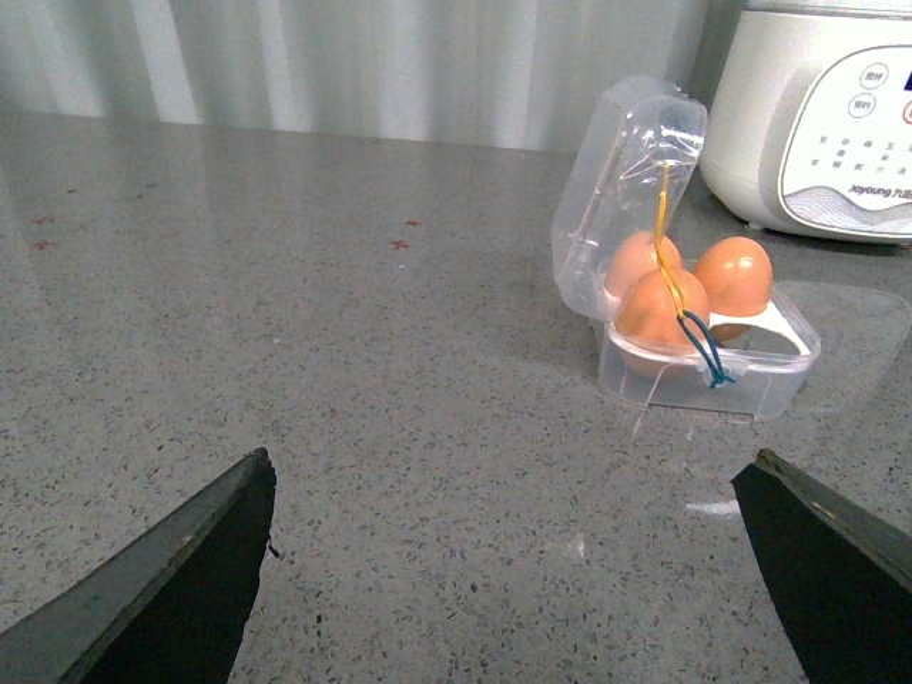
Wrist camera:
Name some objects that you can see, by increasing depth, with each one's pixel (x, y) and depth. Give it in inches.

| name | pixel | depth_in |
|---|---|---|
| clear plastic container | [643, 130] | 8.6 |
| brown egg | [647, 315] | 10.3 |
| brown egg | [737, 277] | 11.5 |
| white rice cooker | [810, 127] | 16.5 |

